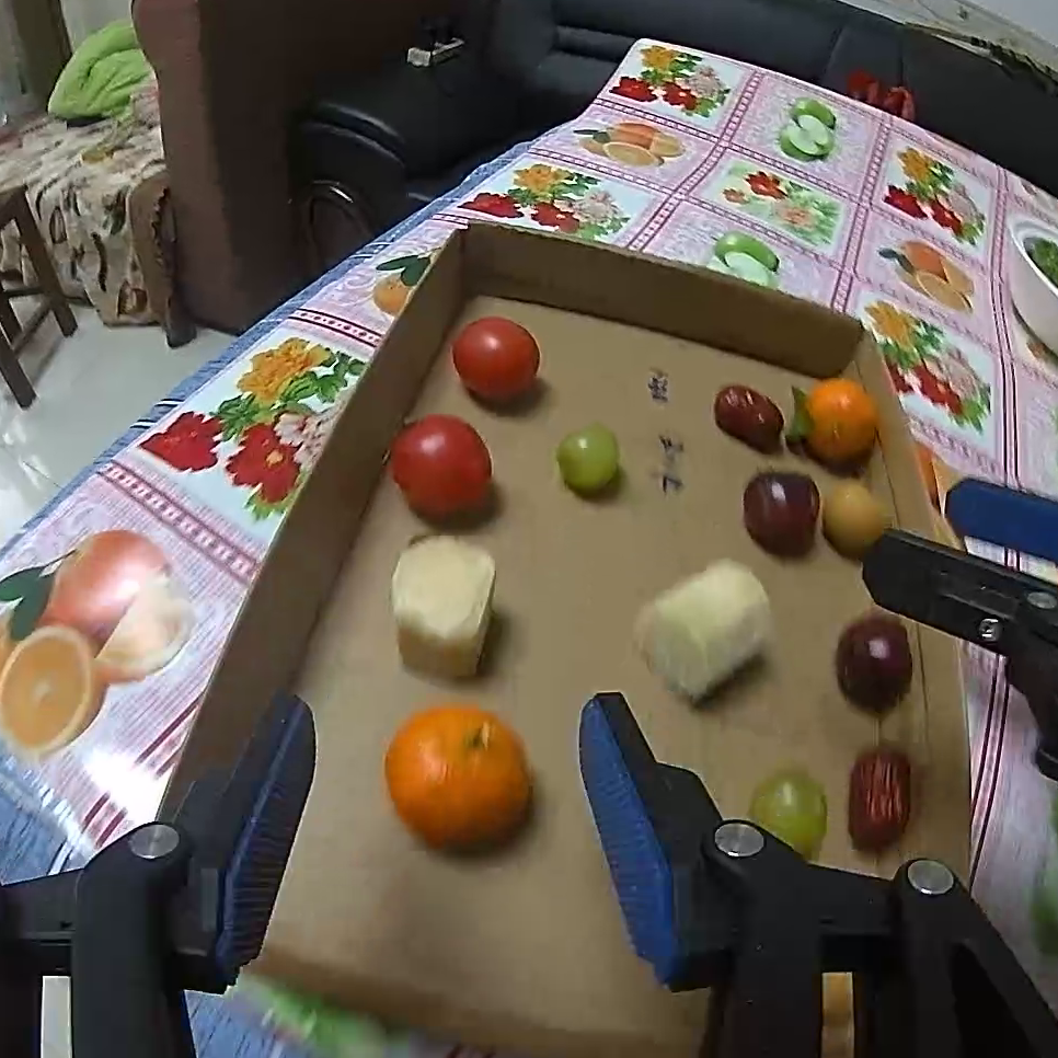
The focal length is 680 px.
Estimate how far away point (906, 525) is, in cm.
20.9
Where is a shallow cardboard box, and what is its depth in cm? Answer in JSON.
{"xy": [655, 278], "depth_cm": 28.5}
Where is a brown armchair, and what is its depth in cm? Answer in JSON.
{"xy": [305, 70], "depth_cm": 113.3}
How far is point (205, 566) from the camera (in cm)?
22.6
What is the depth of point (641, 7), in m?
1.12
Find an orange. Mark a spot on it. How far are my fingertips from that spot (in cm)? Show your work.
Where the fingertips would meet: at (444, 712), depth: about 13.1 cm
Orange: at (458, 777), depth: about 15.0 cm
Forward = object depth - fingertip depth = 15.0 - 13.1 = 1.9 cm
Right of the fingertips: about 0.3 cm
Down from the fingertips: about 2.1 cm
Total distance = sqrt(forward^2 + right^2 + down^2) = sqrt(1.9^2 + 0.3^2 + 2.1^2) = 2.8 cm
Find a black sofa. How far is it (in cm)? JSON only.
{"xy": [735, 11], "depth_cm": 103.6}
